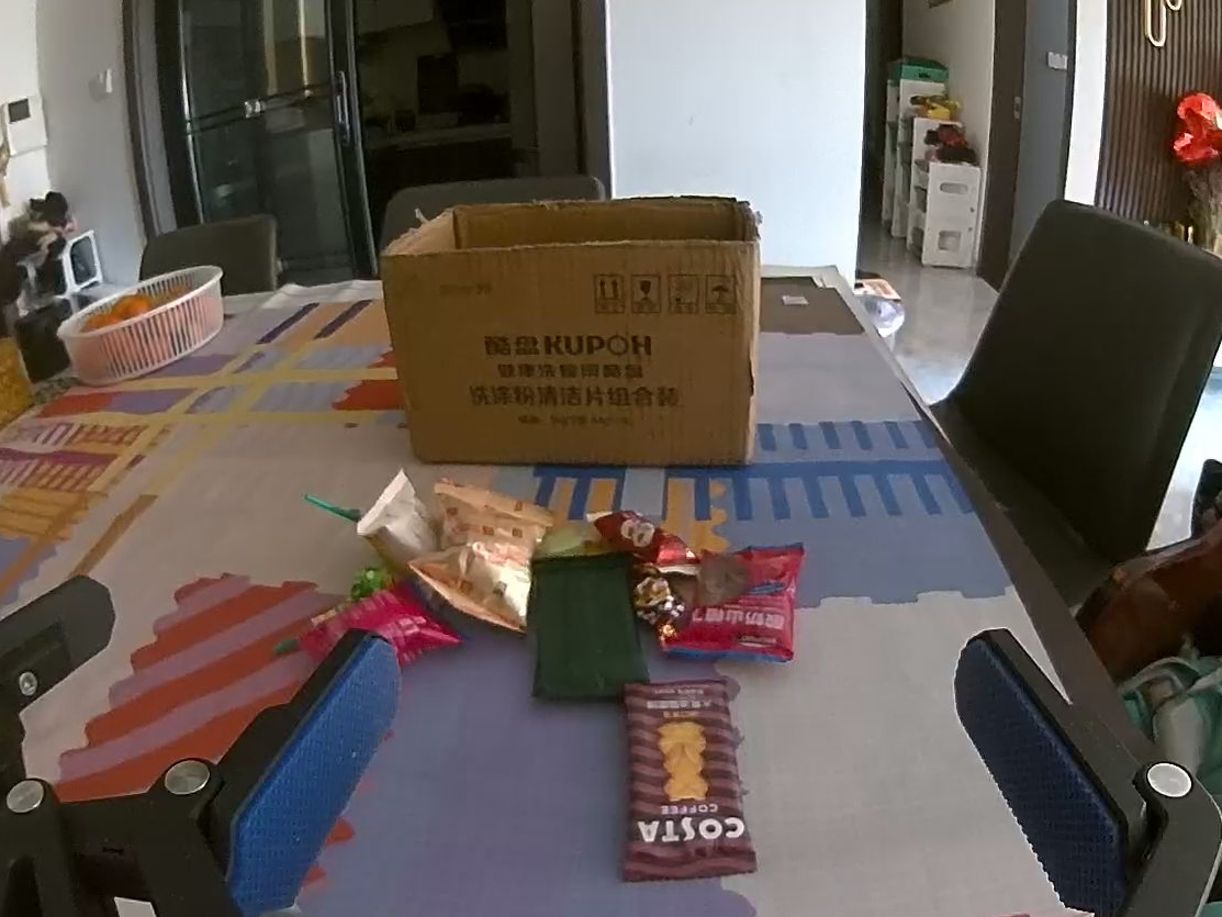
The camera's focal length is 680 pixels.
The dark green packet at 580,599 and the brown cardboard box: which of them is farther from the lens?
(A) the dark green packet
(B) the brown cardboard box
(B) the brown cardboard box

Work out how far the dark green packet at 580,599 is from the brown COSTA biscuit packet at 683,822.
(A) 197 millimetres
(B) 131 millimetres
(B) 131 millimetres

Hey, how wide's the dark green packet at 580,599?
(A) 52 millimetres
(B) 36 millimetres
(A) 52 millimetres

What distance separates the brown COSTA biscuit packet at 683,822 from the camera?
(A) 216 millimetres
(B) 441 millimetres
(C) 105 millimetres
(A) 216 millimetres

